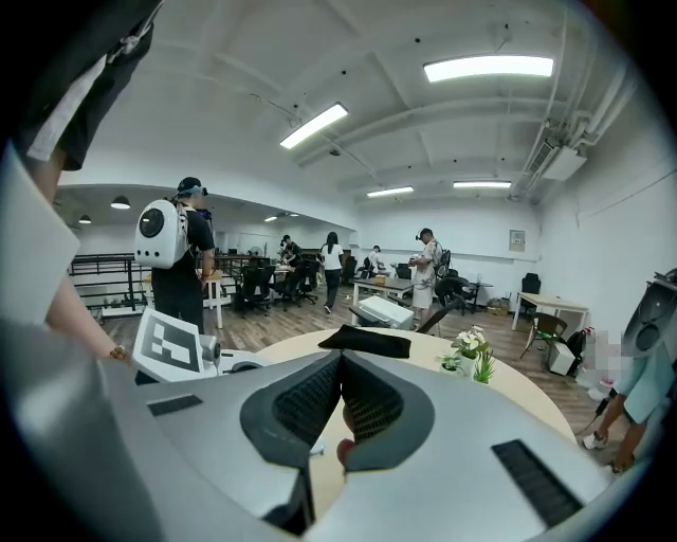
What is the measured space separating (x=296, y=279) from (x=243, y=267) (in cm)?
98.8

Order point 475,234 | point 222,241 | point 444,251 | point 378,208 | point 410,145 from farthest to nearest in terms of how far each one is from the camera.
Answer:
1. point 378,208
2. point 222,241
3. point 475,234
4. point 410,145
5. point 444,251

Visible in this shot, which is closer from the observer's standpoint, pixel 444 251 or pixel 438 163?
pixel 444 251

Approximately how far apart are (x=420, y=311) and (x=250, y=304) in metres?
3.038

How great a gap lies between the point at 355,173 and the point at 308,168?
126.3cm

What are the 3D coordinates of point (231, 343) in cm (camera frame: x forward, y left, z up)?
(165.1, 136.9, -86.4)

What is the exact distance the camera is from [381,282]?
2.414 m

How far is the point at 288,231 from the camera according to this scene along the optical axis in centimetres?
524.6

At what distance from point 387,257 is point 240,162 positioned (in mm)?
4697

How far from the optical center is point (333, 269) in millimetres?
3072

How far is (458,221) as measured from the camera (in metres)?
3.853

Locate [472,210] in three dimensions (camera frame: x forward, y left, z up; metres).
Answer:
(3.590, -3.629, 1.769)

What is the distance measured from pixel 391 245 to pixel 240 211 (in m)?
4.900

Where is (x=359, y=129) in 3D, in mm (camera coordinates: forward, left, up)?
(2281, -297, 2555)

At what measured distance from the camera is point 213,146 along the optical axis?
198.8cm

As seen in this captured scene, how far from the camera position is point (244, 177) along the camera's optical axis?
2.611 metres

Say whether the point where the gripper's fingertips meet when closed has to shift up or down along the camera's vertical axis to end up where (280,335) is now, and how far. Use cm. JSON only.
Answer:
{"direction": "down", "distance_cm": 80.2}

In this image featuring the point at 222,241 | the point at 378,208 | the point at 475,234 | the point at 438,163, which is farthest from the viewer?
the point at 378,208

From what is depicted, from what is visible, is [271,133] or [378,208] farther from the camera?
[378,208]

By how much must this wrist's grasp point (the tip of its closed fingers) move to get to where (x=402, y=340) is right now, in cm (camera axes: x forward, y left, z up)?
(51.9, -26.0, -23.0)

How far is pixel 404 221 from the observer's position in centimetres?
473.7

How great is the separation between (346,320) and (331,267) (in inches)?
40.48

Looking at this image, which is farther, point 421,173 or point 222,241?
point 222,241

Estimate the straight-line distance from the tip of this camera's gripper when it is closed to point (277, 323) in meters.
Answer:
2.633

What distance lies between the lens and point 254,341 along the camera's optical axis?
180.4 cm

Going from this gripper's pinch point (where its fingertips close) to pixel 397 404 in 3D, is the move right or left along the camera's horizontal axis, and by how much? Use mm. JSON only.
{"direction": "right", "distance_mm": 30}

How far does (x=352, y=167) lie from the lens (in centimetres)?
363.2
